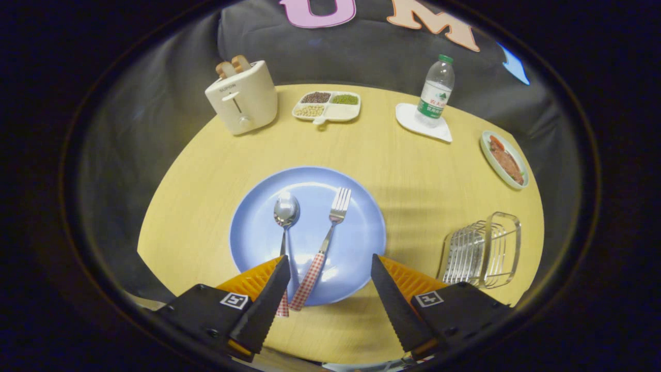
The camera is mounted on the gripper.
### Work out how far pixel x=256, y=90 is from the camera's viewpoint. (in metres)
0.256 m.

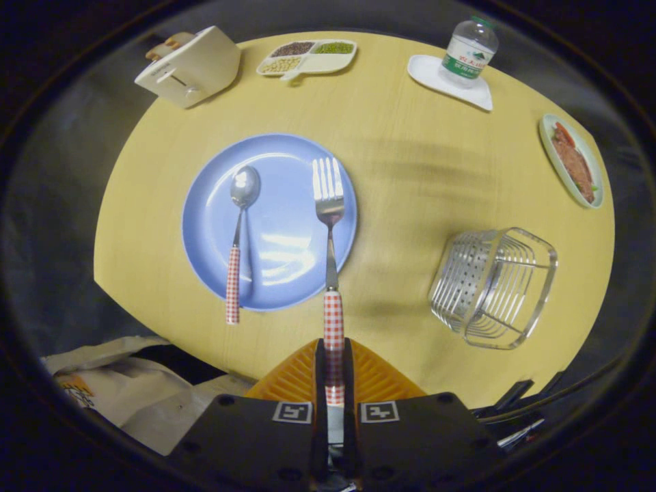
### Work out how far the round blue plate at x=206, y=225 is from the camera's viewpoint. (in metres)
0.250 m.

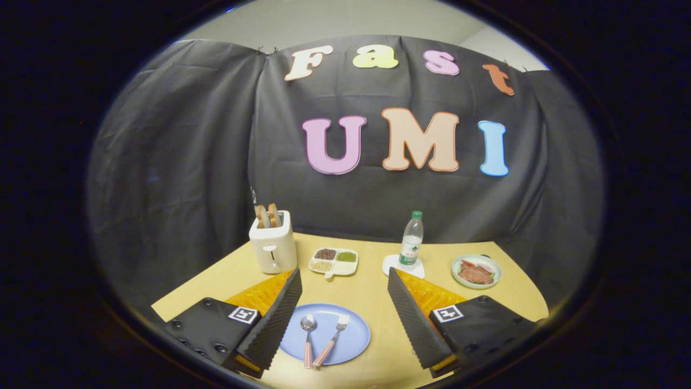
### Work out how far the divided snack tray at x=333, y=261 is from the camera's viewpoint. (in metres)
0.584 m.

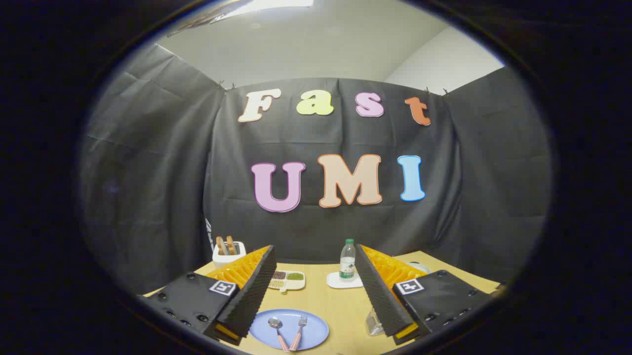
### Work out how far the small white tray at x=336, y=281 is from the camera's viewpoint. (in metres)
0.545 m.

